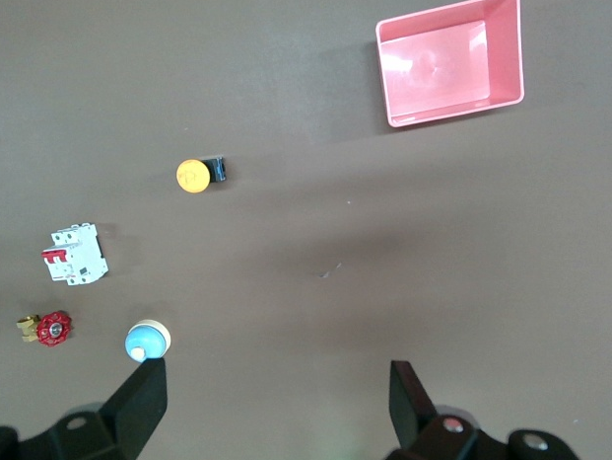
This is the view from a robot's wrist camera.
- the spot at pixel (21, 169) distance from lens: 543 millimeters
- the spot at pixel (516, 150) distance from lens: 488 millimeters
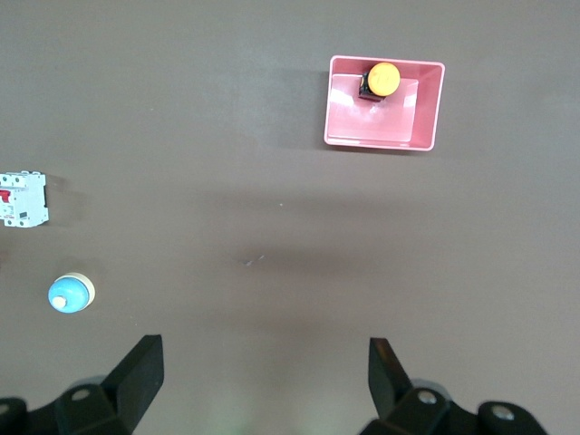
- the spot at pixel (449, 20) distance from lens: 490 millimeters
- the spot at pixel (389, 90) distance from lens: 438 millimeters
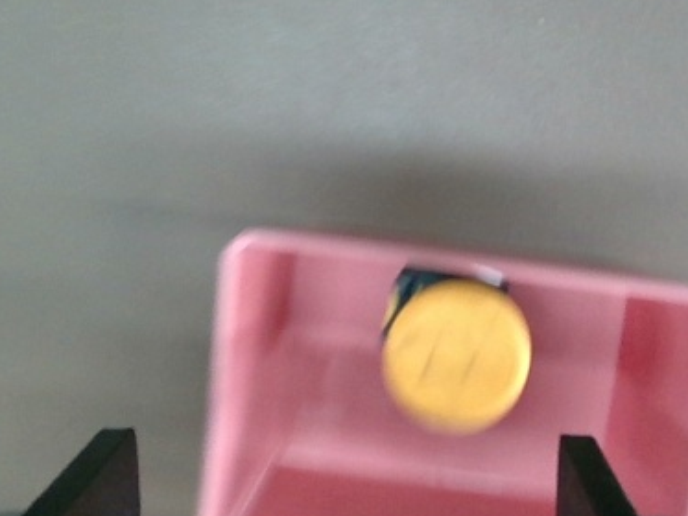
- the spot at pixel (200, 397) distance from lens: 294 millimeters
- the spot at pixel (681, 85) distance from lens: 253 millimeters
